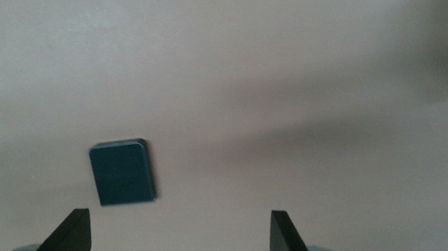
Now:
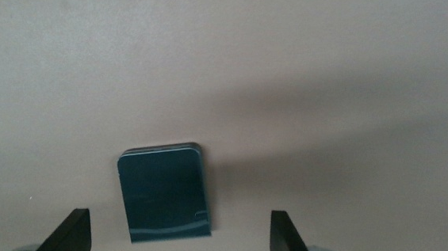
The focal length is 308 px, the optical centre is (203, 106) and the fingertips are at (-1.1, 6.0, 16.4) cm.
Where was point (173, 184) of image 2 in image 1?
[127, 168]
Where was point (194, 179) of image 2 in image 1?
[141, 164]
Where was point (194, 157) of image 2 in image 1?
[139, 150]
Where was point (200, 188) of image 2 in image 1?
[144, 172]
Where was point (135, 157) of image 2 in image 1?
[101, 150]
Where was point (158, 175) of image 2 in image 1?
[116, 162]
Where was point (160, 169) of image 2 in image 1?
[118, 158]
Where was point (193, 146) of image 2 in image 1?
[140, 141]
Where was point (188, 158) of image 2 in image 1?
[135, 151]
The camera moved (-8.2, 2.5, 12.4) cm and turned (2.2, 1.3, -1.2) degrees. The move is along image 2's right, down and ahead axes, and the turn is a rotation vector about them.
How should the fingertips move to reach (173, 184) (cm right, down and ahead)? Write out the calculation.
In image 1: (127, 168)
Lens distortion: small
Without the rotation = (127, 168) rotated by (-2.2, -1.3, 1.2) degrees = (117, 179)
Disparity in x = 117 − 173 = -56 px
Pixels from centre = 117 − 203 = -86 px
Depth = (focal length × move right − pixels from centre × move ahead) / disparity = (308 × (-8.2) − (-86) × 12.4) / (-56) = (-2525.6 − (-1066.4)) / (-56) = -1459.2 / (-56) = 26.1 cm
Right of the camera = (x − centre x) × depth / focal length = (173 − 203) × 26.1 / 308 = -2.5 cm
Down from the camera = (y − centre y) × depth / focal length = (184 − 106) × 26.1 / 308 = 6.6 cm
Offset = (right, down, depth) − fingertips = (-2.5, 6.6, 26.1) − (-1.1, 6.0, 16.4) = (-1.4, 0.6, 9.7) cm
Would the fingertips close on that exact spot? no
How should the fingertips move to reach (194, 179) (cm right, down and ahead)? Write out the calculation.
In image 1: (141, 164)
Lens distortion: small
Without the rotation = (141, 164) rotated by (-2.2, -1.3, 1.2) degrees = (132, 175)
Disparity in x = 132 − 194 = -62 px
Pixels from centre = 132 − 203 = -71 px
Depth = (focal length × move right − pixels from centre × move ahead) / disparity = (308 × (-8.2) − (-71) × 12.4) / (-62) = (-2525.6 − (-880.4)) / (-62) = -1645.2 / (-62) = 26.5 cm
Right of the camera = (x − centre x) × depth / focal length = (194 − 203) × 26.5 / 308 = -0.8 cm
Down from the camera = (y − centre y) × depth / focal length = (179 − 106) × 26.5 / 308 = 6.3 cm
Offset = (right, down, depth) − fingertips = (-0.8, 6.3, 26.5) − (-1.1, 6.0, 16.4) = (0.3, 0.3, 10.1) cm
Would the fingertips close on that exact spot? no
